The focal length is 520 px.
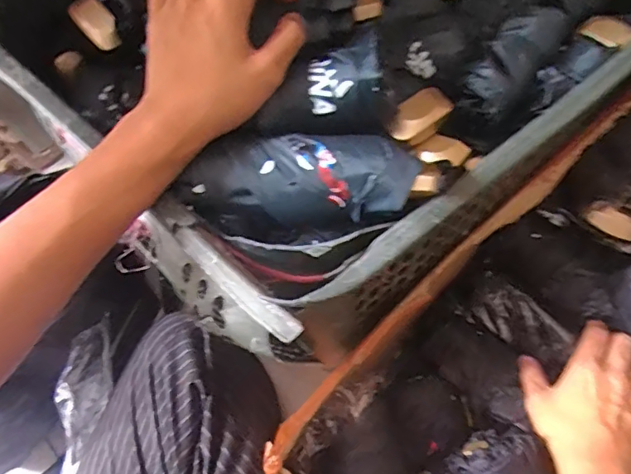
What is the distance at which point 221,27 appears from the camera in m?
0.29

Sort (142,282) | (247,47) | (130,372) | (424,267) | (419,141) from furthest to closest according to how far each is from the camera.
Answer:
(142,282) → (130,372) → (424,267) → (419,141) → (247,47)

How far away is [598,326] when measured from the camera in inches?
18.00

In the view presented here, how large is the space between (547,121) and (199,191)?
0.23m

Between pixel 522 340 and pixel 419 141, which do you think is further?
pixel 522 340

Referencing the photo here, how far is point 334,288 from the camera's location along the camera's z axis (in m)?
0.30

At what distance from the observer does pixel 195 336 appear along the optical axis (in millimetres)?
486

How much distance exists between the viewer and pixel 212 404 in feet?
1.52

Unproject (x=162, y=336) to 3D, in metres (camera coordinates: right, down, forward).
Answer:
(-0.145, 0.095, 0.493)

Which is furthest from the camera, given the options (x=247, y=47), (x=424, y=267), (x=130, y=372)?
(x=130, y=372)

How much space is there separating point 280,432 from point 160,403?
4.92 inches

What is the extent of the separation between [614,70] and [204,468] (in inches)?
17.30

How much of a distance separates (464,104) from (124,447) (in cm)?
40.2

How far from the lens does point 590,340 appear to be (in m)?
0.44

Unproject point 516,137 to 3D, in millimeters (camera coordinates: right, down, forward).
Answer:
(132, -65, 342)

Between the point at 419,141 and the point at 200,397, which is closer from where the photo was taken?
the point at 419,141

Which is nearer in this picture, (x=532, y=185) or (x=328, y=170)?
(x=328, y=170)

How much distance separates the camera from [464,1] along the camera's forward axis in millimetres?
482

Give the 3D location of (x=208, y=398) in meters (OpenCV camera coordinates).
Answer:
(-0.095, 0.143, 0.462)

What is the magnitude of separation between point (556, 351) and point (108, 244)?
15.90 inches

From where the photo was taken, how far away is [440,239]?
0.42 m

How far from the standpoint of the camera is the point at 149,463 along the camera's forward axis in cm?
44.1

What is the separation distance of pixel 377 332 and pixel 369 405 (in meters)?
0.07
